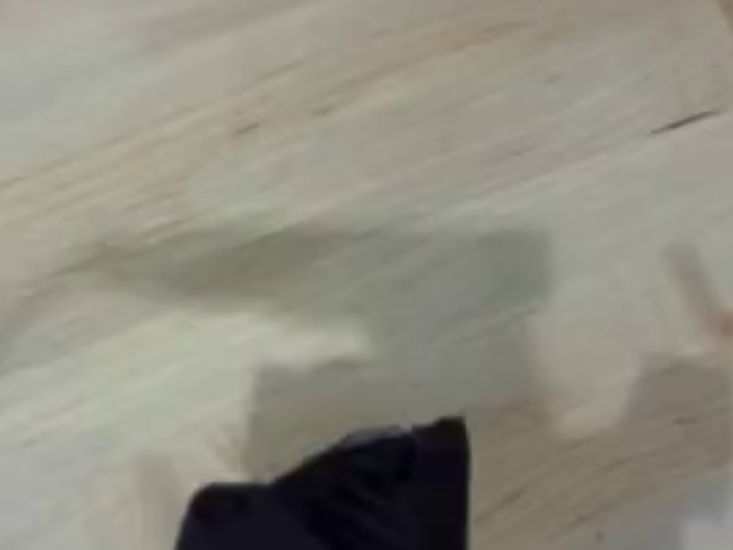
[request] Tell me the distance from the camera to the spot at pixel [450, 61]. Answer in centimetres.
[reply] approx. 39.9 cm
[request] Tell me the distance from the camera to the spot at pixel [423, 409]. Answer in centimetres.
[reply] approx. 38.5 cm
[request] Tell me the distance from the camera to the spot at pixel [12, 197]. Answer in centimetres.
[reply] approx. 38.3 cm
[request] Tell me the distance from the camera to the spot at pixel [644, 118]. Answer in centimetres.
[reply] approx. 40.2 cm
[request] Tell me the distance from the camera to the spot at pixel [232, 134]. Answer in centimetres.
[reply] approx. 39.0 cm
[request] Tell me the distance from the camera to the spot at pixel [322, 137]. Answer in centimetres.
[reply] approx. 39.2 cm
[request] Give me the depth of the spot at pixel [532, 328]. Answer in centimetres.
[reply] approx. 39.0 cm
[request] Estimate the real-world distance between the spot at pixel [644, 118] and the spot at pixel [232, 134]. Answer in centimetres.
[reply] approx. 16.3 cm
